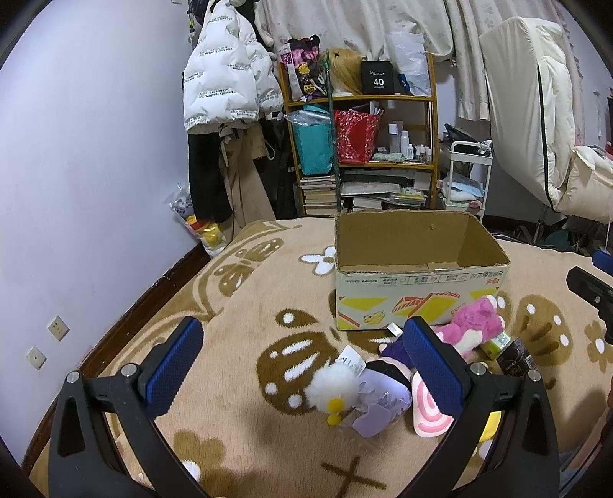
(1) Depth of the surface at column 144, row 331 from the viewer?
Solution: about 36.9 cm
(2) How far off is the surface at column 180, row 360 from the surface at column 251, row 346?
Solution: about 26.0 cm
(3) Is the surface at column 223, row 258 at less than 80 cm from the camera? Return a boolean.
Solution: true
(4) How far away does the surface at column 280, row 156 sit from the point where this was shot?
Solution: about 120.1 cm
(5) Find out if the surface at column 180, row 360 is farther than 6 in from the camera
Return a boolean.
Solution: false
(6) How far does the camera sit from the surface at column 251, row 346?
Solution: about 31.8 cm
